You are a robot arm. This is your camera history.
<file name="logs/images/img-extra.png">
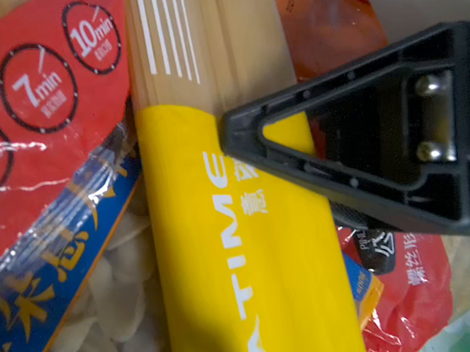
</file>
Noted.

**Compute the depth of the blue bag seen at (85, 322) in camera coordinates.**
100 millimetres.

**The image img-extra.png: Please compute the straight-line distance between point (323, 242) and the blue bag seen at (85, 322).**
91 millimetres.

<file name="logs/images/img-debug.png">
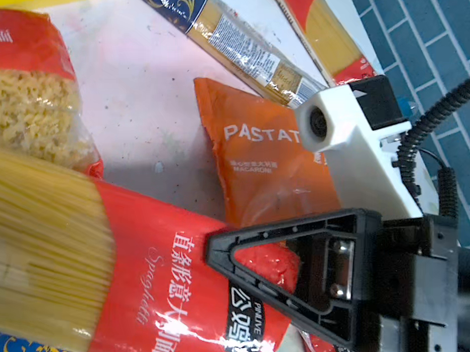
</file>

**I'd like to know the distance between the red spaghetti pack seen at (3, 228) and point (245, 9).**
460 millimetres.

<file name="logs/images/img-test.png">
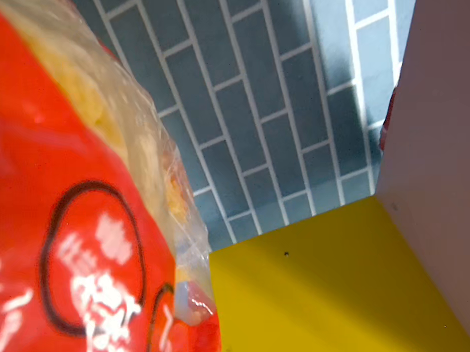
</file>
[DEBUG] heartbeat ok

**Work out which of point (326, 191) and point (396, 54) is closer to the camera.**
Point (396, 54).

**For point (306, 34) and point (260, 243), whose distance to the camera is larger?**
Point (260, 243).

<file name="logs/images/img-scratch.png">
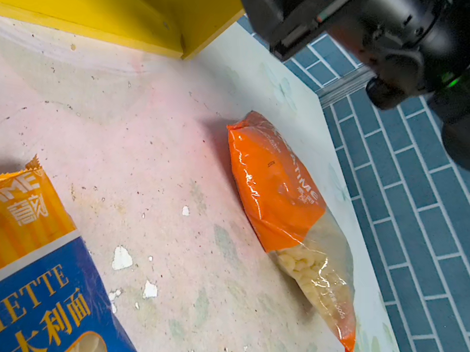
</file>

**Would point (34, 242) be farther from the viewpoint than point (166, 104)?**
No.

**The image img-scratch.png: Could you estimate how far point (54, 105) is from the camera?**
249 millimetres.

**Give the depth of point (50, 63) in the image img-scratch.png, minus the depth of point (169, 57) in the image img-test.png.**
-133 millimetres.

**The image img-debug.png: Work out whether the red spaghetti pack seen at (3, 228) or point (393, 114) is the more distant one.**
Point (393, 114).

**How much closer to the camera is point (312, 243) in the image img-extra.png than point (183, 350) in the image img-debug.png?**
25 millimetres.

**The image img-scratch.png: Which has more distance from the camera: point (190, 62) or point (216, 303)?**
Point (190, 62).

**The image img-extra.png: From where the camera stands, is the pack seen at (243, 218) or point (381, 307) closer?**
The pack seen at (243, 218).

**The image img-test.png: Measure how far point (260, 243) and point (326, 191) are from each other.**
126 millimetres.

